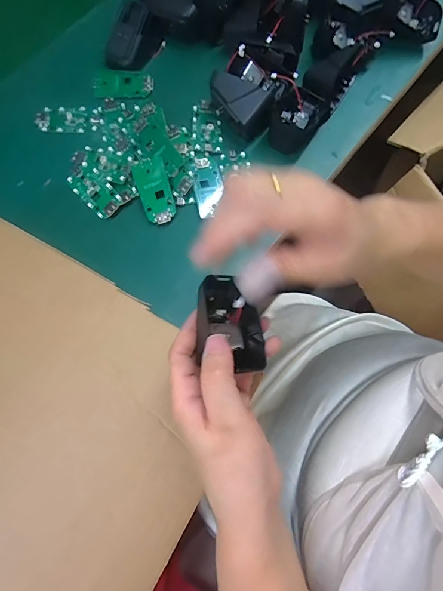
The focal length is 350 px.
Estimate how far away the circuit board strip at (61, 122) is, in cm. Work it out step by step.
Endpoints: (34, 120), (88, 120)
Actual span: about 5.7 cm
Apparent span = 88 - 34 = 54 px
Distance = focal length * actual span / apparent span = 350 * 5.7 / 54 = 36.9 cm
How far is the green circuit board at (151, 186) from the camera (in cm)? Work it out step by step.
Endpoints: (144, 160), (167, 223)
Actual span: about 6.6 cm
Apparent span = sqrt((167 - 144)^2 + (223 - 160)^2) = 67 px
Distance = focal length * actual span / apparent span = 350 * 6.6 / 67 = 34.5 cm
